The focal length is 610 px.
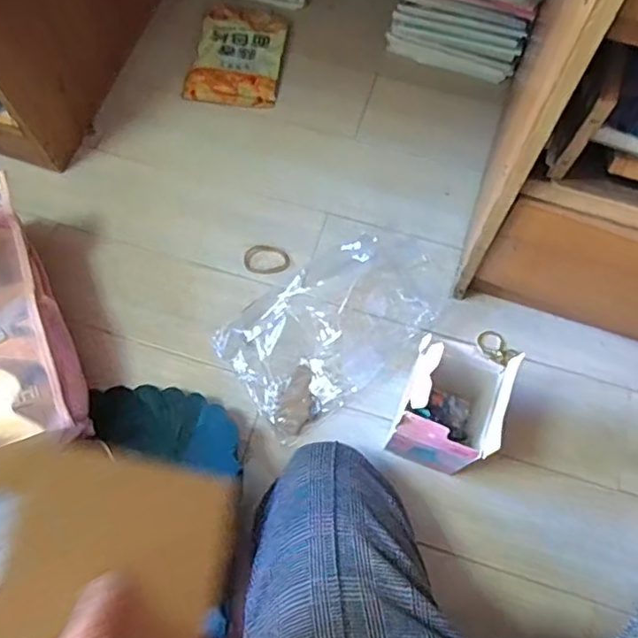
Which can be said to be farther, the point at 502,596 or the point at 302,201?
the point at 302,201

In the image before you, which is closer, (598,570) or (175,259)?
(598,570)

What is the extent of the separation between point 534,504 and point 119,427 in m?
0.516

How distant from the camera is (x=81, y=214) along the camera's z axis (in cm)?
87.4

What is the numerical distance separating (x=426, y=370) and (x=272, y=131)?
19.95 inches

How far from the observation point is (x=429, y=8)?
2.824 feet

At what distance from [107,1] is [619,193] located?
74.2 cm

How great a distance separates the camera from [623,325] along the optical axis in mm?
763

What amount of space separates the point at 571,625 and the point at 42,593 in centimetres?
58.2

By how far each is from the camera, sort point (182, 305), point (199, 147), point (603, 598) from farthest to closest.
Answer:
point (199, 147) → point (182, 305) → point (603, 598)

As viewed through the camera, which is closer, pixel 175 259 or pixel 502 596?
pixel 502 596

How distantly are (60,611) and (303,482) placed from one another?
287 millimetres

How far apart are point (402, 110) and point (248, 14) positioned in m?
0.303

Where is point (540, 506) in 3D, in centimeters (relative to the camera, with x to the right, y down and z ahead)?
(26.6, 22.5, 73.2)

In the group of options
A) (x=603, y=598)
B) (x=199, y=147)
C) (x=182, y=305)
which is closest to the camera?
(x=603, y=598)

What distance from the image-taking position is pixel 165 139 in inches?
36.10

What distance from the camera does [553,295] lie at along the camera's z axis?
2.479 ft

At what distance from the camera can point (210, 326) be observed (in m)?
0.815

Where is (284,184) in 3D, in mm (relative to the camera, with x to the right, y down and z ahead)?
(-51, -198, 893)

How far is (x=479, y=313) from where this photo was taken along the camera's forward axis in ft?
2.672

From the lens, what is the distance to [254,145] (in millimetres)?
911

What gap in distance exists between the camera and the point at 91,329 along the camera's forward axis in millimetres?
804

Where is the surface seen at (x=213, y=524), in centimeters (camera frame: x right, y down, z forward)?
(-8.0, 15.6, 46.4)
